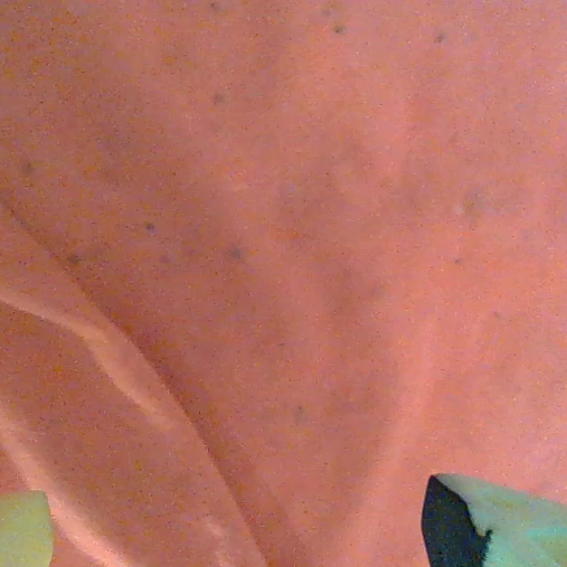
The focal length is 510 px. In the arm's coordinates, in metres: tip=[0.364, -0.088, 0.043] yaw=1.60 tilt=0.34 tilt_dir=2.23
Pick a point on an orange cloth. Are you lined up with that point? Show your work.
Orange cloth: pixel (216, 272)
Spot straight below the gripper: (194, 415)
Error right in the image ≈ 0.007 m
Error up in the image ≈ 0.036 m
Image right, in the arm's axes = (cos(yaw), sin(yaw)) = (cos(1.60), sin(1.60)) = (-0.029, 1.000)
Image up, in the arm's axes = (-sin(yaw), cos(yaw)) = (-1.000, -0.029)
Move = error right · image right + error up · image up = 0.007 · (-0.029, 1.000) + 0.036 · (-1.000, -0.029) = (-0.036, 0.006) m
New position = tip + move = (0.364, -0.088) + (-0.036, 0.006) = (0.328, -0.082) m
Length of the move = √((-0.036)² + 0.006²) = 0.036 m
Lined up (within 0.02 m)? 0.036 ≥ 0.02, so no
